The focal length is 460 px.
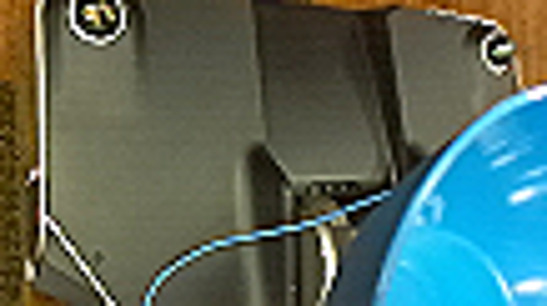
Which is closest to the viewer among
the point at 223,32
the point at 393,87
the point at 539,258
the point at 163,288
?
the point at 539,258

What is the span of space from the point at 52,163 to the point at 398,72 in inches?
16.47

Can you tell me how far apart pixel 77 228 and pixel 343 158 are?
305 mm

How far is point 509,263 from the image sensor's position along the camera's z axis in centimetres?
18.8

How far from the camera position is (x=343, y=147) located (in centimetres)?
54.9

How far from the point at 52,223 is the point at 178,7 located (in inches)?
9.83

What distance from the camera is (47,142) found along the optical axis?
40.1 cm

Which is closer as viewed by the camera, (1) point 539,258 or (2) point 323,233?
(1) point 539,258

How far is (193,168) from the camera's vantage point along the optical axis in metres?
0.438

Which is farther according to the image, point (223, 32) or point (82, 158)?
point (223, 32)

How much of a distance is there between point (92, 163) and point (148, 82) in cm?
9.7

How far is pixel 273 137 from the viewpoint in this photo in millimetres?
505

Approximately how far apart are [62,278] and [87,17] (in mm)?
247

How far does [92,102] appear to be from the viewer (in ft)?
1.389

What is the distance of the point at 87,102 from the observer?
16.59 inches

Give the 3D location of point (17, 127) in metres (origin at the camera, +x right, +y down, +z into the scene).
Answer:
(-0.381, -0.038, 0.646)

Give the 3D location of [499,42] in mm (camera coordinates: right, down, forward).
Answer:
(316, -155, 683)

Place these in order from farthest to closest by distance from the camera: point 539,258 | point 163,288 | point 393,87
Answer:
point 393,87 → point 163,288 → point 539,258

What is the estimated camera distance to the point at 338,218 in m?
0.423

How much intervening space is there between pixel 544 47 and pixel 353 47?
83.4 centimetres

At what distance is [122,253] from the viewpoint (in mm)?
397

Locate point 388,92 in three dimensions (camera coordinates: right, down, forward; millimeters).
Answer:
(142, -75, 589)

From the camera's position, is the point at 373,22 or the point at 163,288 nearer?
the point at 163,288
